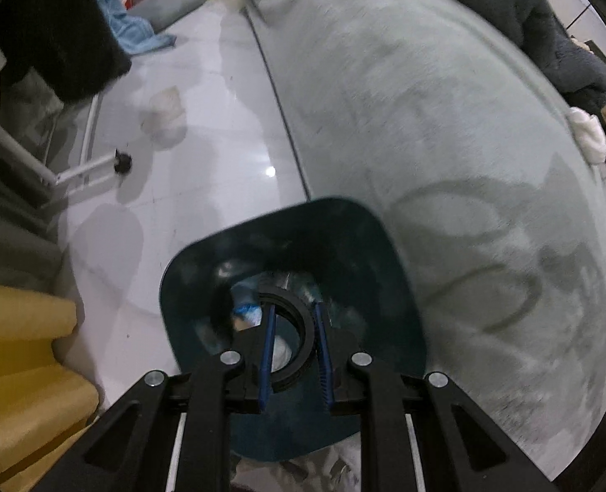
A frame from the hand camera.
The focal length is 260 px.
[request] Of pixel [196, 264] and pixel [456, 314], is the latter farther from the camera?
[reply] No
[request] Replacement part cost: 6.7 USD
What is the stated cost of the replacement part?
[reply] The stated cost of the replacement part is 6.7 USD.
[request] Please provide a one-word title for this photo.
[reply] Gripper
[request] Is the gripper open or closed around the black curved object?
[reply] The gripper appears to be closed on the black curved object.
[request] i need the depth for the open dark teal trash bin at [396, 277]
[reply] 0.247 meters
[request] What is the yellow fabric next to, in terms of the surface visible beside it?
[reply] The white tiled floor
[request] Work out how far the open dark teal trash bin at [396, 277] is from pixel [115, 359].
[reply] 0.554 meters
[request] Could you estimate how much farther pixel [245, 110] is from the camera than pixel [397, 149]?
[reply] 0.370 meters
